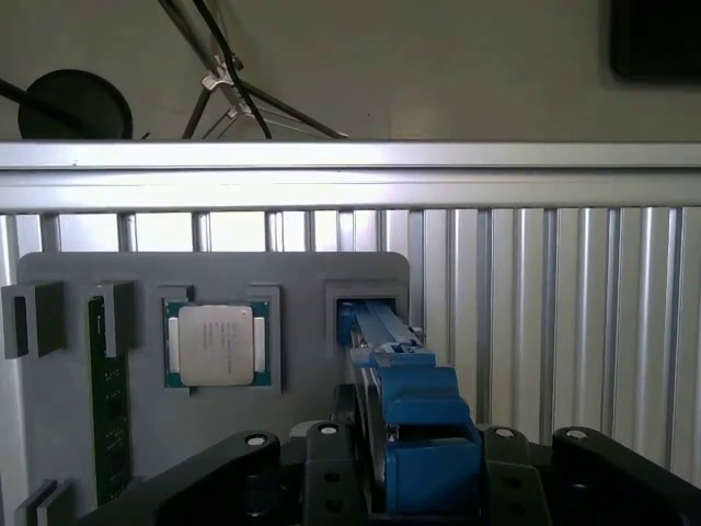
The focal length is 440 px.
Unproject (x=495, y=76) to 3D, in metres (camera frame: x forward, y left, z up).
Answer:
(1.132, -0.382, 0.507)

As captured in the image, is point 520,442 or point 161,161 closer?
point 520,442

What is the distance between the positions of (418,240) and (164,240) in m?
0.144

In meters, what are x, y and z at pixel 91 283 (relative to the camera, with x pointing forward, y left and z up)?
(0.228, 0.137, -0.008)

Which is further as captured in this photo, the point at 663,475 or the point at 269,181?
the point at 269,181

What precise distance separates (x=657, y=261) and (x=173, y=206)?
296mm

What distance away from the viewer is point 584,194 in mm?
267

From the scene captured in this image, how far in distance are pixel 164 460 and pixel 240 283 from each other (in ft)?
0.348

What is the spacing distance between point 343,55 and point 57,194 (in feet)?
3.337

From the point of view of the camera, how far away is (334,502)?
0.270ft

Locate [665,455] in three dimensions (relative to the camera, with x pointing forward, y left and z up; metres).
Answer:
(0.273, -0.201, -0.119)

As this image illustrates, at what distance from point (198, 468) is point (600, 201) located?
27.1cm

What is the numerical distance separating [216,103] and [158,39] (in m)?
0.261

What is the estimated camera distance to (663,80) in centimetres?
115.6

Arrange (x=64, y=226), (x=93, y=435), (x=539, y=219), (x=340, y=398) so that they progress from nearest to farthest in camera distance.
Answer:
(x=340, y=398), (x=93, y=435), (x=64, y=226), (x=539, y=219)

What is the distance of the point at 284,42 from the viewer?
43.15 inches

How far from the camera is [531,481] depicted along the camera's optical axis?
0.087 m

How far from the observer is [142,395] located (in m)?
0.232

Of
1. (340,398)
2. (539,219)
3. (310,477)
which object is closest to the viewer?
(310,477)

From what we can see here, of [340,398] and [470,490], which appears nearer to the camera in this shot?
[470,490]

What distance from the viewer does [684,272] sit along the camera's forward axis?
27.4 cm

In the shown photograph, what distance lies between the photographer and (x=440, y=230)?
0.843ft

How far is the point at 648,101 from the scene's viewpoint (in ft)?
3.783
